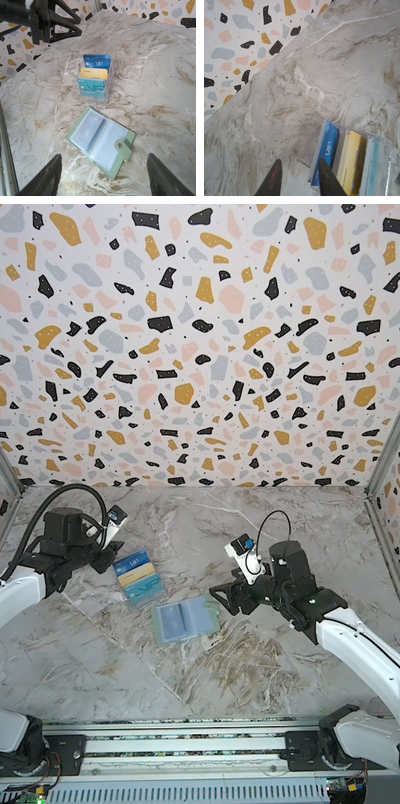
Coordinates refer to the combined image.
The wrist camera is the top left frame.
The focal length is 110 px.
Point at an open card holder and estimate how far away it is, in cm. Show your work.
Location: (99, 139)
Edges: (75, 123), (128, 160)
Size in pixels = sqrt((128 - 75)^2 + (160 - 123)^2) = 65 px
Real size: about 16.5 cm
Depth = focal length * real size / size in pixels = 110 * 16.5 / 65 = 27.9 cm
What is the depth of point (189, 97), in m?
0.277
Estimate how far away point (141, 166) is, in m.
0.231
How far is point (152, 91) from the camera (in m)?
0.311
